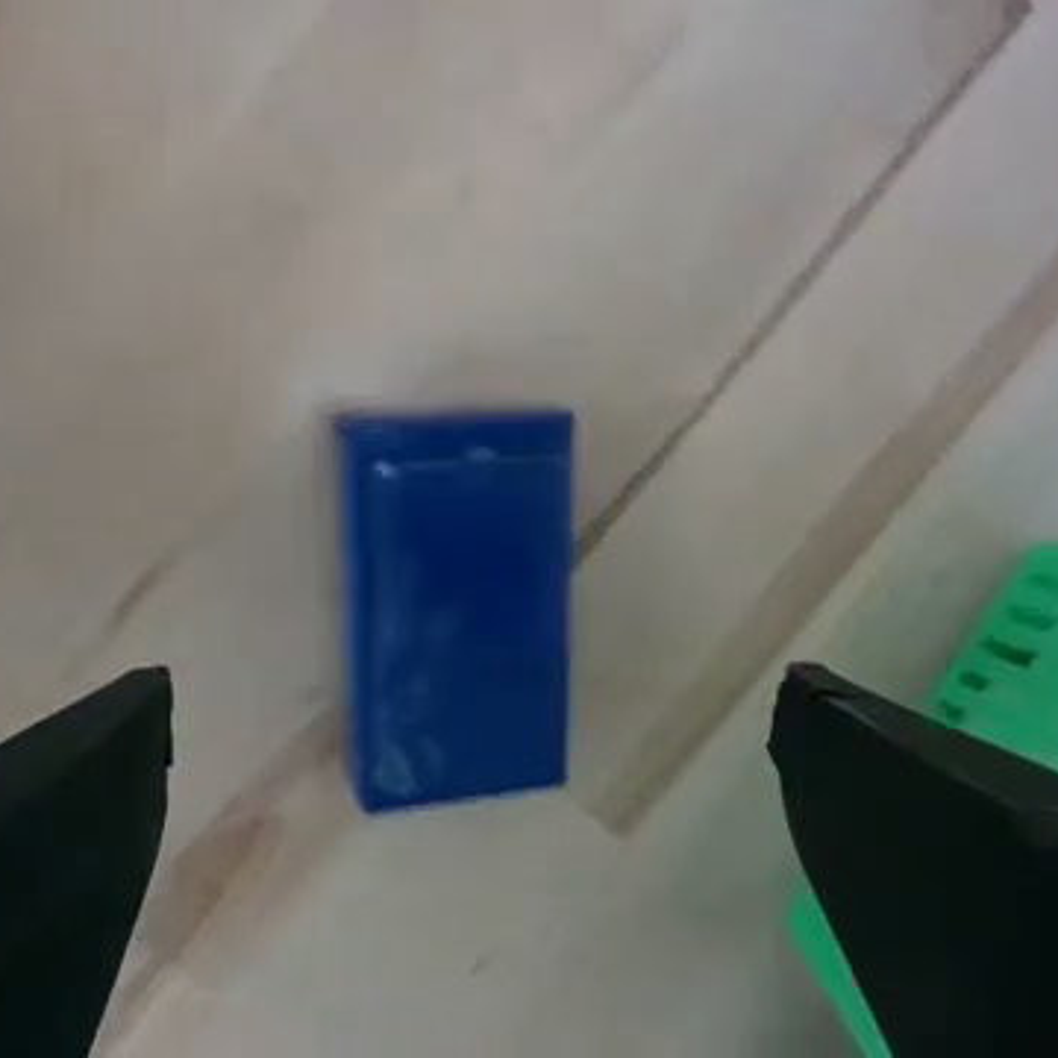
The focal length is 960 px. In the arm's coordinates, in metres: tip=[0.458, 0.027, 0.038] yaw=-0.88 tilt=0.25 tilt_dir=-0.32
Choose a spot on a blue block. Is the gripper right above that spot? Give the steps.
Blue block: at (454, 601)
Going straight down, the gripper lands at: (413, 621)
Gap right in the picture ≈ 0.006 m
Gap up in the picture ≈ 0.003 m
Picture right, in the arm's axes = (cos(yaw), sin(yaw)) = (cos(-0.88), sin(-0.88)) = (0.637, -0.771)
Picture up, in the arm's axes = (-sin(yaw), cos(yaw)) = (0.771, 0.637)
Move = gap right × picture right + gap up × picture up = 0.006 × (0.637, -0.771) + 0.003 × (0.771, 0.637) = (0.006, -0.003) m
Target = tip + move = (0.458, 0.027) + (0.006, -0.003) = (0.464, 0.024) m
Length of the move = √(0.006² + (-0.003)²) = 0.007 m
Lined up (within 0.02 m)? 0.007 < 0.02, so yes
